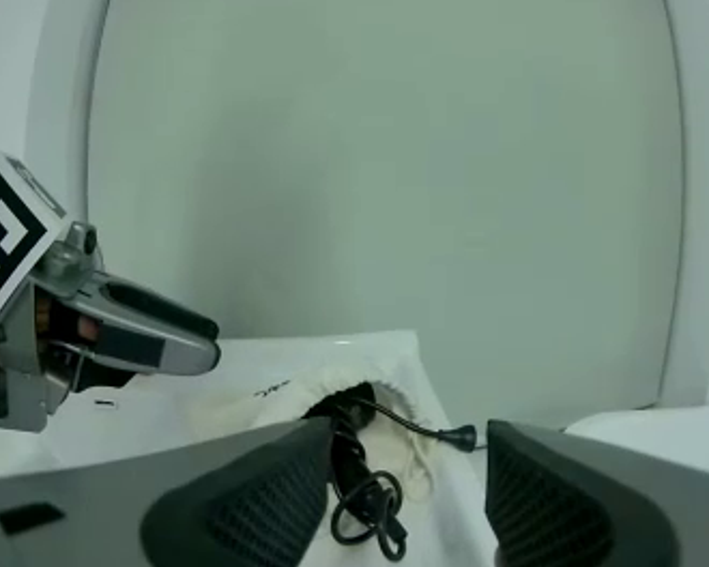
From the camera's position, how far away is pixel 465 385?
2.405 feet

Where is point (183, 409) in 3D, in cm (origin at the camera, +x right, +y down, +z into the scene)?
(-26.4, 19.2, 46.4)

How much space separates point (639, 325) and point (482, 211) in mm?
588

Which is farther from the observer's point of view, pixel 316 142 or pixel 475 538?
pixel 316 142

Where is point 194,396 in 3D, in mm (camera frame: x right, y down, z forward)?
(-246, 172, 469)

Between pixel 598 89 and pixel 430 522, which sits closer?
pixel 430 522

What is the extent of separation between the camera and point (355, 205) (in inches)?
25.73

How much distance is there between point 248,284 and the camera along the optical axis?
0.694 meters

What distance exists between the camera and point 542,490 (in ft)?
0.203

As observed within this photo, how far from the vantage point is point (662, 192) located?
2.043ft

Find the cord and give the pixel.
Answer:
(359,505)

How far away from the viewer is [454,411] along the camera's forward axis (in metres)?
0.747

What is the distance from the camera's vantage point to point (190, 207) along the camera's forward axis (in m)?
0.665

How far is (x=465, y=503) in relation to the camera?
0.244 m

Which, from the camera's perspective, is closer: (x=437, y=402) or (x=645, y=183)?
(x=437, y=402)

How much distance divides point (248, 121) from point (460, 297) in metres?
0.594

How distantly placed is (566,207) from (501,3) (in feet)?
1.687

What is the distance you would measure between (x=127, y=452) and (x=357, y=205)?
60.4 cm
